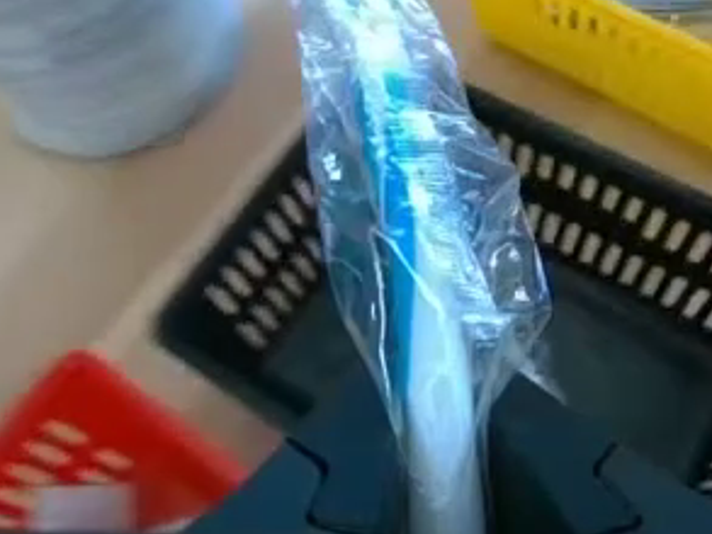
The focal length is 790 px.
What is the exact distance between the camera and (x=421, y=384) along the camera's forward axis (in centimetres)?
9.1

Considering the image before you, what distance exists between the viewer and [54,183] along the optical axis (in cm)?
30.0

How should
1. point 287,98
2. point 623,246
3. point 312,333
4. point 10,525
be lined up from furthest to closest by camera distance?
1. point 287,98
2. point 312,333
3. point 623,246
4. point 10,525

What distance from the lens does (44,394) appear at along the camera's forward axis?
0.671 feet

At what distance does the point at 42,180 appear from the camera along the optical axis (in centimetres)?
30.2

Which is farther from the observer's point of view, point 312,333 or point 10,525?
point 312,333

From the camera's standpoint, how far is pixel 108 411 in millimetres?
215

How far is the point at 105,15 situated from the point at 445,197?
0.567 ft

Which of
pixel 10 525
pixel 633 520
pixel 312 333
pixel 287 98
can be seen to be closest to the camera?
pixel 633 520

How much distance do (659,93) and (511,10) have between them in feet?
0.189

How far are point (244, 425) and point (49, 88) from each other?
0.129 metres

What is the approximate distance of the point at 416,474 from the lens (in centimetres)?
8.3

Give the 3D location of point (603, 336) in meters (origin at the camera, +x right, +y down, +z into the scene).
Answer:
(0.078, 0.022, 0.248)

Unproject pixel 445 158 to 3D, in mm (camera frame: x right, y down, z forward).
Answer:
(13, -16, 116)

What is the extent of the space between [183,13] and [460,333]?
0.206 m

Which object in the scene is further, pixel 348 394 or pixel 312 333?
pixel 312 333

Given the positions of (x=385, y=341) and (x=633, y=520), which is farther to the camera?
(x=385, y=341)

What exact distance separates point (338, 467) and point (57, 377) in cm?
15.6

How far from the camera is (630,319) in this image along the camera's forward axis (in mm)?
249

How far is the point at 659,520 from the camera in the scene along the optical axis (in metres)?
0.061

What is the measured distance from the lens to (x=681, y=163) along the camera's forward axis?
0.272m

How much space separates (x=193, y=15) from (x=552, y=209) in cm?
14.0

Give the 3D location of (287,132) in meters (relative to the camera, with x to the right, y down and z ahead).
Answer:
(-0.026, -0.051, 0.296)
